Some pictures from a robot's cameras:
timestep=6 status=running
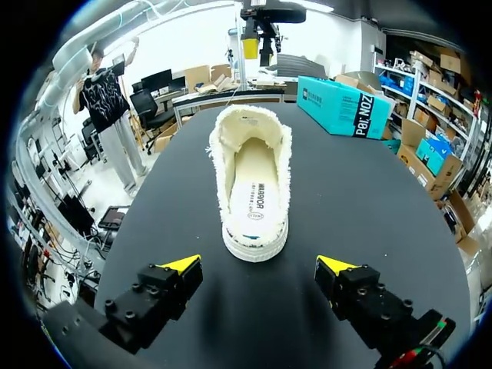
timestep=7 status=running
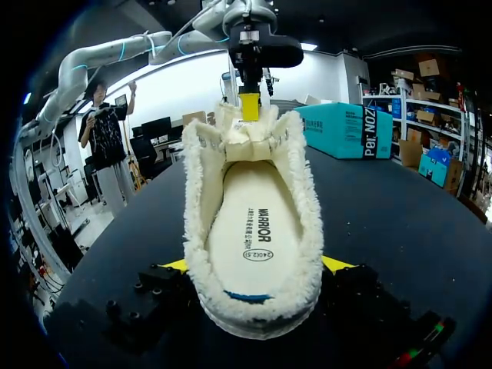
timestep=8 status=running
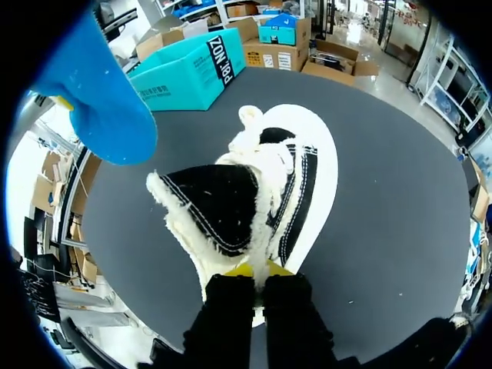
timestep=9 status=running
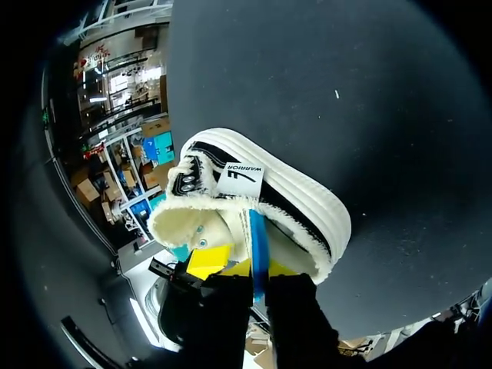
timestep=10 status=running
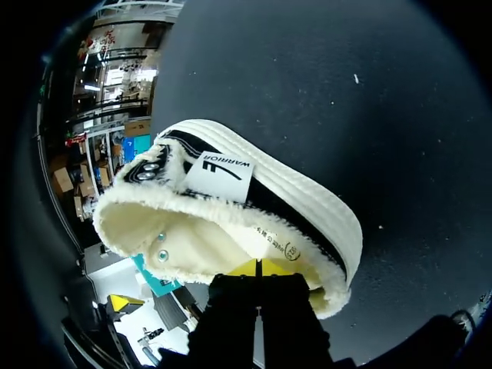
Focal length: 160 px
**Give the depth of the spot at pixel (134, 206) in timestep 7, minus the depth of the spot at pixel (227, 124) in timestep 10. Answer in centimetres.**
8.2cm.

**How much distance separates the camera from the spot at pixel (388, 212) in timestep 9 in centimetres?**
About 9.1cm.

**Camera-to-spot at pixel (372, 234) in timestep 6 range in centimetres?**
About 18.7cm.

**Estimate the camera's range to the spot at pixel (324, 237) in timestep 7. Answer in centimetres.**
About 13.7cm.

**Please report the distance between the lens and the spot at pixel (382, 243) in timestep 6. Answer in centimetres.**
About 17.5cm.

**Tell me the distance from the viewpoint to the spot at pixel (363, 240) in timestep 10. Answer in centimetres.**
About 8.8cm.

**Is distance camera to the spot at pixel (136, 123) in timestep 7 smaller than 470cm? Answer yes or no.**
Yes.

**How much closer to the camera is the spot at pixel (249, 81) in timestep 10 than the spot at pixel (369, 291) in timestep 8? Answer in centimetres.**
5.2cm.

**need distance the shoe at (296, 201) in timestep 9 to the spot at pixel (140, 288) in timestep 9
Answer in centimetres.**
About 401.0cm.

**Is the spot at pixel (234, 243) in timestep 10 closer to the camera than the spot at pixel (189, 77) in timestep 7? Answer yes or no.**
Yes.

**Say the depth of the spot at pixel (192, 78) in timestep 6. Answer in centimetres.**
About 129.7cm.

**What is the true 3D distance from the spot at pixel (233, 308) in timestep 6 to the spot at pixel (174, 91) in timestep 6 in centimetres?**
About 307.2cm.

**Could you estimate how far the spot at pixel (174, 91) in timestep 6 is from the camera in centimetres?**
About 209.5cm.

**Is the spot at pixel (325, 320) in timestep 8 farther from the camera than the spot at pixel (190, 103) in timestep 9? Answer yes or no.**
No.

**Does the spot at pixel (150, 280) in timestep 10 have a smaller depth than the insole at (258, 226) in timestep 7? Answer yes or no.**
No.

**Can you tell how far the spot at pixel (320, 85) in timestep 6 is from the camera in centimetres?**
About 38.7cm.

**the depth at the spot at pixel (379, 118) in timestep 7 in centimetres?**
About 31.6cm.

